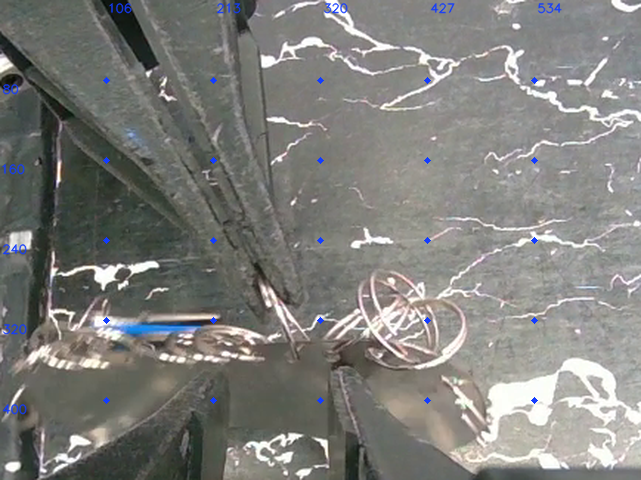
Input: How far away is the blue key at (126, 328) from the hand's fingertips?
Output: 12.2 centimetres
